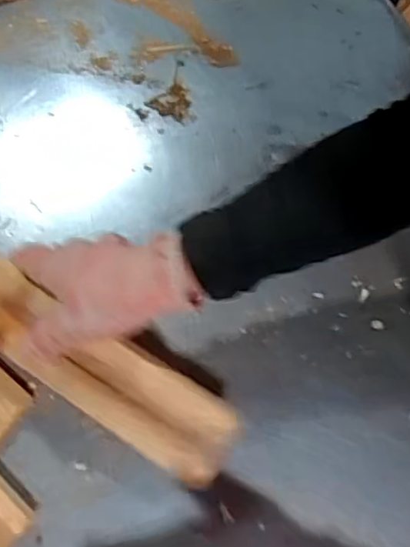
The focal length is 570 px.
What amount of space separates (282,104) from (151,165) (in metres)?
0.163

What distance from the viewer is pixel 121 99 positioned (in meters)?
0.591

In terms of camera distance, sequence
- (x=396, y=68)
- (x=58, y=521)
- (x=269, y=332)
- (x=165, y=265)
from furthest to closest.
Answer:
(x=396, y=68), (x=269, y=332), (x=58, y=521), (x=165, y=265)

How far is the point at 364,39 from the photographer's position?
0.639 meters

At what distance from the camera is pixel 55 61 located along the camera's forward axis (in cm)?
60.7

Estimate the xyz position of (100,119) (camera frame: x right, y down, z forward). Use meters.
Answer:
(-0.112, -0.167, 0.581)

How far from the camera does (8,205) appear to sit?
54.1 cm

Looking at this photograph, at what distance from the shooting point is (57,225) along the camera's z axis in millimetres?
534

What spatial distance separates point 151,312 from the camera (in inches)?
15.85

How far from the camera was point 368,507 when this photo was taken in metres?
0.483

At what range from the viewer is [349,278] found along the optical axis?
1.766 ft

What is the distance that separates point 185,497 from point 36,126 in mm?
374

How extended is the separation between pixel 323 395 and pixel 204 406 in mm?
130

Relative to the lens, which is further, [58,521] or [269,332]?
[269,332]

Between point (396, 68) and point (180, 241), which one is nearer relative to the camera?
point (180, 241)

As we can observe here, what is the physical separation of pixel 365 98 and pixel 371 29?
108 millimetres

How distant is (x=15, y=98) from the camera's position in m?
0.584

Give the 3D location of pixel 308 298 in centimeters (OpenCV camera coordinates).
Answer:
(9.1, 1.6, 53.3)

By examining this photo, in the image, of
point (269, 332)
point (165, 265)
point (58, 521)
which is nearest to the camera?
point (165, 265)

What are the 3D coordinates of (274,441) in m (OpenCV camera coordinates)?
(0.052, 0.125, 0.490)

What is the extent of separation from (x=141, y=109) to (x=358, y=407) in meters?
0.350

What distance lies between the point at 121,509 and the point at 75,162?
1.024ft
